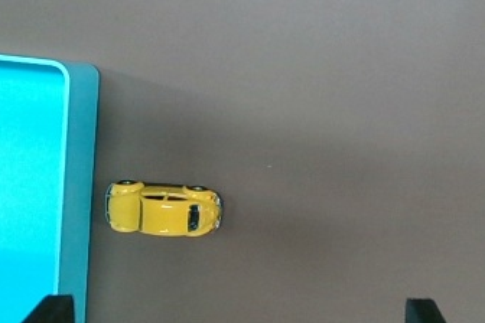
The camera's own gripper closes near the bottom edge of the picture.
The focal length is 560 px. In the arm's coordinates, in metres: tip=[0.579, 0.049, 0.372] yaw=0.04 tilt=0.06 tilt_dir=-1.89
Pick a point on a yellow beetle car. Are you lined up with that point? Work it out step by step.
Yellow beetle car: pixel (149, 208)
Where the gripper would land: (275, 104)
Error right in the picture ≈ -0.119 m
Error up in the picture ≈ -0.089 m
Picture right, in the arm's axes = (cos(yaw), sin(yaw)) = (cos(0.04), sin(0.04)) = (0.999, 0.040)
Picture up, in the arm's axes = (-sin(yaw), cos(yaw)) = (-0.040, 0.999)
Move = error right * picture right + error up * picture up = -0.119 * (0.999, 0.040) + (-0.089) * (-0.040, 0.999) = (-0.115, -0.094) m
New position = tip + move = (0.579, 0.049) + (-0.115, -0.094) = (0.464, -0.045) m
Distance to move = sqrt((-0.115)^2 + (-0.094)^2) = 0.149 m
Lined up (within 0.02 m)? 0.149 >= 0.02, so no
